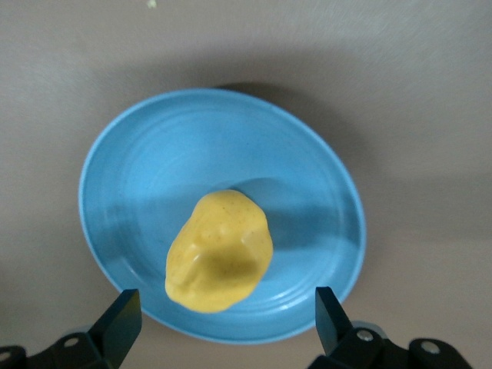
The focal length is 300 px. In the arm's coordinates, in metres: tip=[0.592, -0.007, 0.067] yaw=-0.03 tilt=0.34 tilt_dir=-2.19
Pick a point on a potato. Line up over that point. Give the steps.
Potato: pixel (219, 260)
Where the gripper would land: (238, 263)
Error right in the image ≈ -0.011 m
Error up in the image ≈ 0.003 m
Image right, in the arm's axes = (cos(yaw), sin(yaw)) = (cos(-0.03), sin(-0.03)) = (1.000, -0.030)
Image up, in the arm's axes = (-sin(yaw), cos(yaw)) = (0.030, 1.000)
Move = error right · image right + error up · image up = -0.011 · (1.000, -0.030) + 0.003 · (0.030, 1.000) = (-0.011, 0.003) m
New position = tip + move = (0.592, -0.007) + (-0.011, 0.003) = (0.581, -0.004) m
Length of the move = √((-0.011)² + 0.003²) = 0.011 m
Lined up before moving (within 0.02 m)? 0.011 < 0.02, so yes
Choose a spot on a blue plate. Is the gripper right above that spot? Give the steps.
Blue plate: pixel (138, 177)
Where the gripper would land: (238, 263)
Error right in the image ≈ -0.080 m
Error up in the image ≈ 0.041 m
Image right, in the arm's axes = (cos(yaw), sin(yaw)) = (cos(-0.03), sin(-0.03)) = (1.000, -0.030)
Image up, in the arm's axes = (-sin(yaw), cos(yaw)) = (0.030, 1.000)
Move = error right · image right + error up · image up = -0.080 · (1.000, -0.030) + 0.041 · (0.030, 1.000) = (-0.079, 0.043) m
New position = tip + move = (0.592, -0.007) + (-0.079, 0.043) = (0.513, 0.036) m
Length of the move = √((-0.079)² + 0.043²) = 0.090 m
Lined up (within 0.02 m)? 0.090 ≥ 0.02, so no
